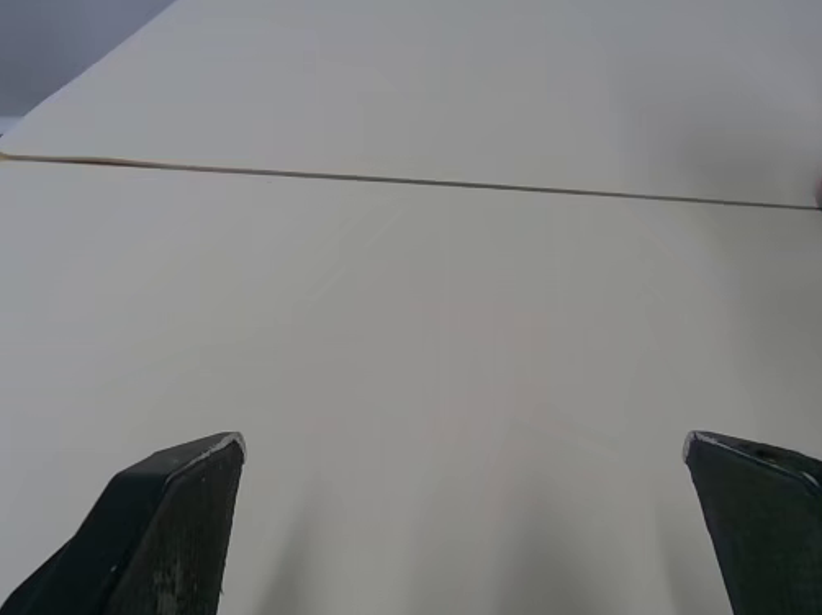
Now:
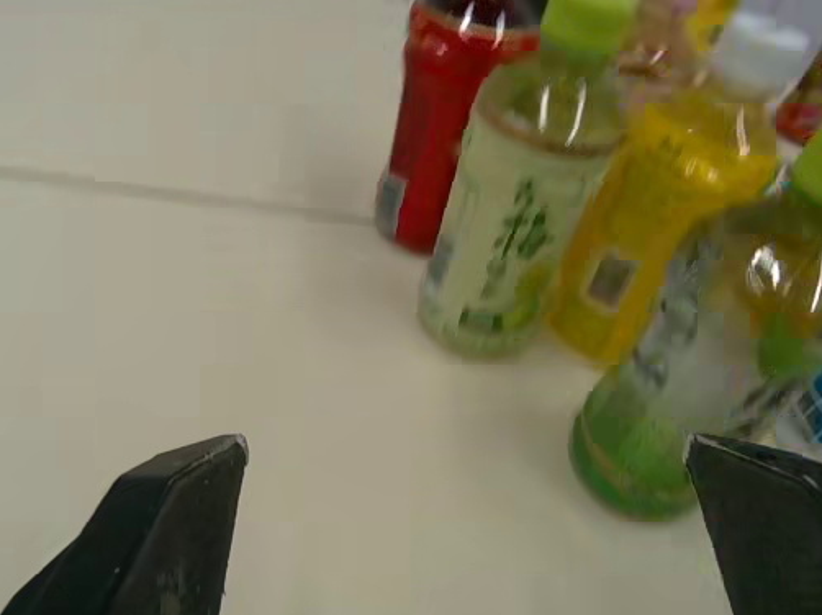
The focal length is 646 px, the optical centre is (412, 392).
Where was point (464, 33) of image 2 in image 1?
out of view
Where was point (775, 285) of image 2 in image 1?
out of view
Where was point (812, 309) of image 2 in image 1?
out of view
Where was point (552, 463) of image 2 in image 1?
out of view
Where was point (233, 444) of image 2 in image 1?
on the gripper
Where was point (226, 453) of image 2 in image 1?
on the gripper
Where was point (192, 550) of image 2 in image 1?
on the gripper
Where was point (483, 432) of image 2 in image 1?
out of view
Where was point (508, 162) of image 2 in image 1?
out of view
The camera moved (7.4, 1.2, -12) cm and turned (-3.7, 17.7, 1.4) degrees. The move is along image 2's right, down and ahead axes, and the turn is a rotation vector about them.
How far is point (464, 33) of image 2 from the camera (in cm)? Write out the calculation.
In image 1: out of view, so can't triangulate
Estimated depth ≈ 27.2 cm
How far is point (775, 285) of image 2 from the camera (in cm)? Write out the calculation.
In image 1: out of view, so can't triangulate
Estimated depth ≈ 19.0 cm
